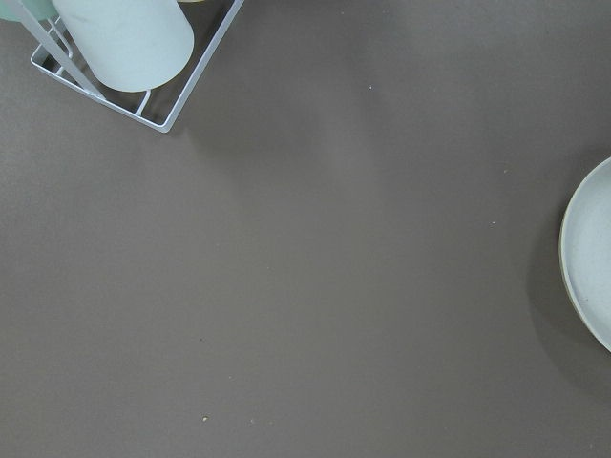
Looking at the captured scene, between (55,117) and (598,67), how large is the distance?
0.50m

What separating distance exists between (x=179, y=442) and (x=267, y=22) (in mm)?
373

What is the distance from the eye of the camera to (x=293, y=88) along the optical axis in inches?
15.86

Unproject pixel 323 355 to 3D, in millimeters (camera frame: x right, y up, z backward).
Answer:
(14, -103, -369)

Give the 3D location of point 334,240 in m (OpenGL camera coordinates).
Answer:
(0.025, -0.008, -0.384)

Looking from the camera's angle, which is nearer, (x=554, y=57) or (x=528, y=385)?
(x=528, y=385)

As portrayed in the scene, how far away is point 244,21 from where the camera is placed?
0.41m

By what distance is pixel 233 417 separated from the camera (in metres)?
0.36

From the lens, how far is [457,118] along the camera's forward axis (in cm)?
40.6

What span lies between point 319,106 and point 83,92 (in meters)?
0.21

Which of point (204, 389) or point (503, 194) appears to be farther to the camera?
point (503, 194)

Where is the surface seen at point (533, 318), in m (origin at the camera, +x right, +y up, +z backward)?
(0.196, -0.075, -0.382)

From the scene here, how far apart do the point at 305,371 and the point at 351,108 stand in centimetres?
23.4

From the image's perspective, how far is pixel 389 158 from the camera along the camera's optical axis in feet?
1.30

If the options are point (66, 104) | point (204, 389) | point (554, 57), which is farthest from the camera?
point (554, 57)

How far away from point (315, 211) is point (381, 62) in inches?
6.05

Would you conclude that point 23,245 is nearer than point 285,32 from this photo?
Yes

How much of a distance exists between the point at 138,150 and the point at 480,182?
0.30 metres

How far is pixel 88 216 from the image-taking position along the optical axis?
1.238 feet

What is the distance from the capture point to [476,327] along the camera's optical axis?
1.242 feet

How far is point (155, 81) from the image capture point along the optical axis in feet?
0.99

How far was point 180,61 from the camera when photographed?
305mm

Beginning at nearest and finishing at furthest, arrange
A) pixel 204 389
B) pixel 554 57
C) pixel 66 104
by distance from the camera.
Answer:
pixel 204 389 → pixel 66 104 → pixel 554 57
